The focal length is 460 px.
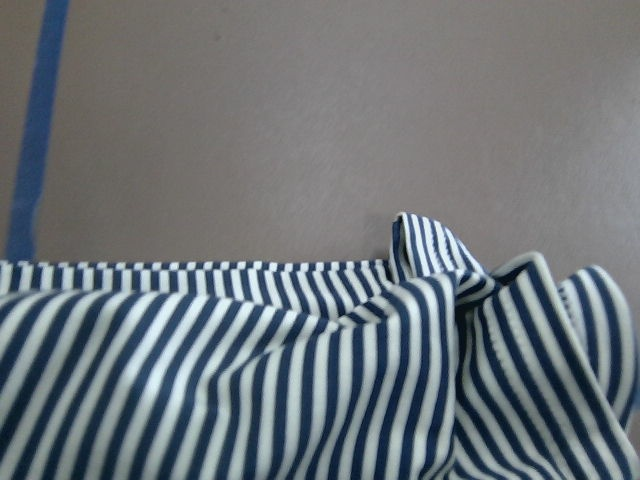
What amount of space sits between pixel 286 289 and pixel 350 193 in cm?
5.7

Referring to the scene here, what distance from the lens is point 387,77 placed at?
0.248 m

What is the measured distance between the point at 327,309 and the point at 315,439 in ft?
0.165

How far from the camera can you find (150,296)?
0.150 meters

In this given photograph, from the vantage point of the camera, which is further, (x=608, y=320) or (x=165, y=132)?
(x=165, y=132)

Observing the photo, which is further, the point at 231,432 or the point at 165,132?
the point at 165,132

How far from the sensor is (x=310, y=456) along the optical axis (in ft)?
0.474

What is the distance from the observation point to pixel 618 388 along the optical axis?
15.2cm

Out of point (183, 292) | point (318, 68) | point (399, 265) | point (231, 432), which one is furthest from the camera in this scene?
point (318, 68)

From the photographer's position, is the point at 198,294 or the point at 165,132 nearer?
the point at 198,294

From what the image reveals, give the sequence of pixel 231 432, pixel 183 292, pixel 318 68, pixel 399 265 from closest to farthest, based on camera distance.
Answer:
pixel 231 432 → pixel 183 292 → pixel 399 265 → pixel 318 68

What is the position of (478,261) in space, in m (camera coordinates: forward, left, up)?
(0.209, -0.071, -0.010)

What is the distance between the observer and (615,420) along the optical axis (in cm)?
14.8

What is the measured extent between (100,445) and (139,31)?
0.186 meters

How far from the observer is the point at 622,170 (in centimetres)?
25.6

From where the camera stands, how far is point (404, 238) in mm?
194

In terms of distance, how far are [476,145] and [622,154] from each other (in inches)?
3.66

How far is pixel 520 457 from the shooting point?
156 mm

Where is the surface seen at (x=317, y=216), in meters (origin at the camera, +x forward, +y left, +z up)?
(0.201, 0.002, 0.010)

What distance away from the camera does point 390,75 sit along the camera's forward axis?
249 mm

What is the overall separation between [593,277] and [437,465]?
0.082 metres

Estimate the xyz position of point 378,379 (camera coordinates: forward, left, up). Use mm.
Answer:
(148, -18, -45)
